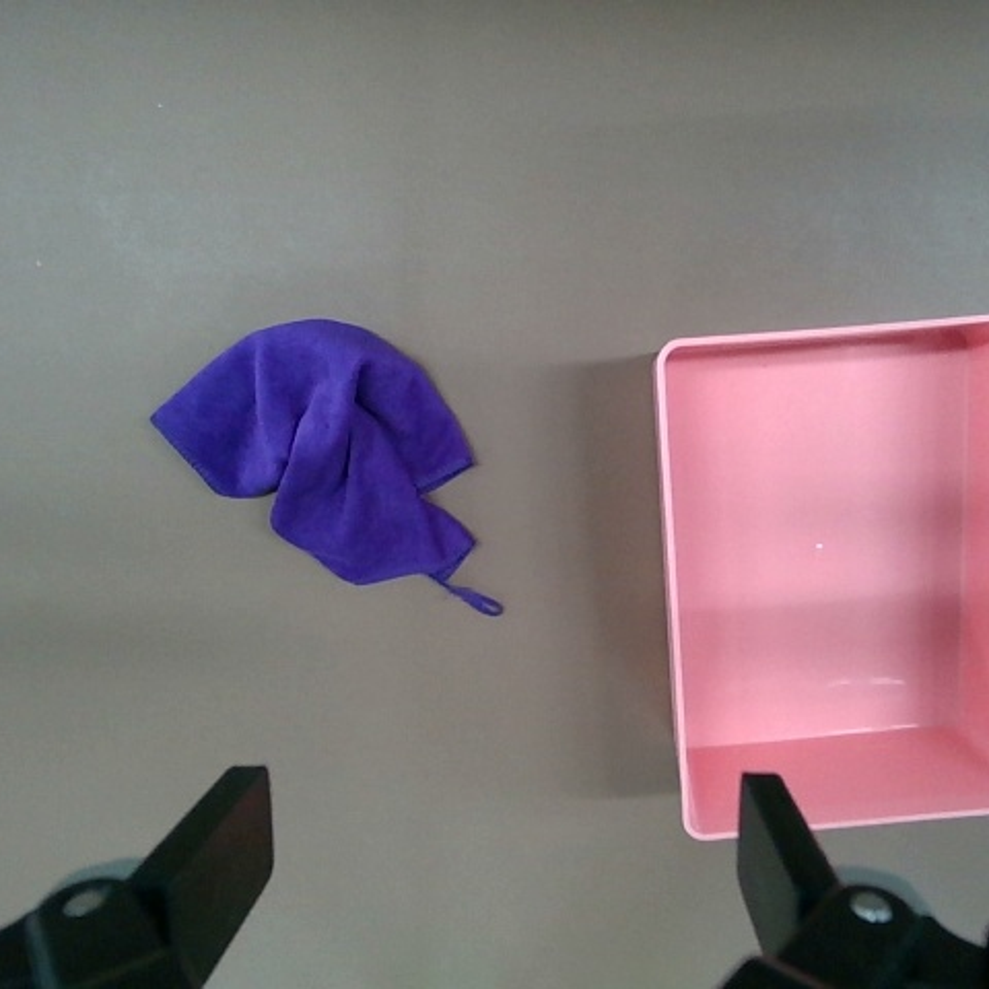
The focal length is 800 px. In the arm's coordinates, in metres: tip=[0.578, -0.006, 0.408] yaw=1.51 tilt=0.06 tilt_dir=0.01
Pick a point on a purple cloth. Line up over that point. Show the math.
Purple cloth: pixel (316, 413)
Going straight down, the gripper lands at: (542, 480)
Offset right in the picture ≈ -0.149 m
Offset up in the picture ≈ 0.053 m
Picture right, in the arm's axes = (cos(yaw), sin(yaw)) = (cos(1.51), sin(1.51)) = (0.061, 0.998)
Picture up, in the arm's axes = (-sin(yaw), cos(yaw)) = (-0.998, 0.061)
Move = offset right × picture right + offset up × picture up = -0.149 × (0.061, 0.998) + 0.053 × (-0.998, 0.061) = (-0.062, -0.145) m
Target = tip + move = (0.578, -0.006) + (-0.062, -0.145) = (0.516, -0.151) m
Distance to move = √((-0.062)² + (-0.145)²) = 0.158 m
Already lined up (within 0.02 m)? 0.158 ≥ 0.02, so no
